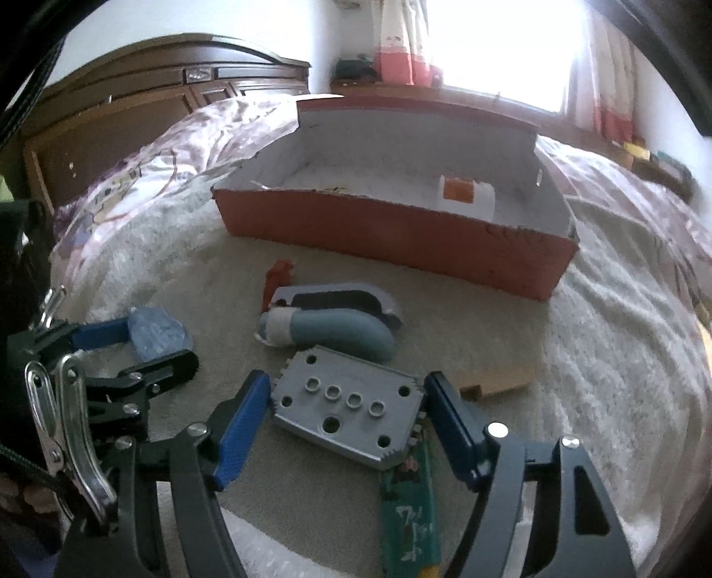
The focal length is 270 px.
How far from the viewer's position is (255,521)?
0.089m

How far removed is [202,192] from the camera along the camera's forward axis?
0.966 ft

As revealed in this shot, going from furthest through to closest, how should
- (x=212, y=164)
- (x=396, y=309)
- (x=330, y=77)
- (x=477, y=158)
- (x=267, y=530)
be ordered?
(x=330, y=77) → (x=212, y=164) → (x=477, y=158) → (x=396, y=309) → (x=267, y=530)

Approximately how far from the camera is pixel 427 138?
0.243 m

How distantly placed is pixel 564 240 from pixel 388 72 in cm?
257.3

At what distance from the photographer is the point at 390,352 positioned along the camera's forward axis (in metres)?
0.137

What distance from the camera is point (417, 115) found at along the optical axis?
22.7cm

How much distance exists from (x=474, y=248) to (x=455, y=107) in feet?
0.575

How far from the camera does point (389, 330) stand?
0.449 ft

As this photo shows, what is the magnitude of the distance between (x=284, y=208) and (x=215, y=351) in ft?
0.352

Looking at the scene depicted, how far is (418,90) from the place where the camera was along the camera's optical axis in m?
1.683

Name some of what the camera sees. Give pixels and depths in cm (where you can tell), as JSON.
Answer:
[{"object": "orange label", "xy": [467, 195], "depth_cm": 17.3}, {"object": "pale wooden block", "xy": [498, 382], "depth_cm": 11.4}, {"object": "green printed card packet", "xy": [410, 511], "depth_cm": 8.3}, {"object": "dark carved wooden headboard", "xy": [156, 94]}]

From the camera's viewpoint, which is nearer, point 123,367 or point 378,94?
point 123,367

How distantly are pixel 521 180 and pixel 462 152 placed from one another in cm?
7.2

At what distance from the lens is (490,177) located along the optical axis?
0.803ft

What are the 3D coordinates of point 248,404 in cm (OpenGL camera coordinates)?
(-3.5, -3.7, -9.1)

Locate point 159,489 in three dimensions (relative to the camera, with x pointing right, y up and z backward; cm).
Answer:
(-8.8, -8.7, -8.4)

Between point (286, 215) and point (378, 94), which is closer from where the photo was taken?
point (286, 215)
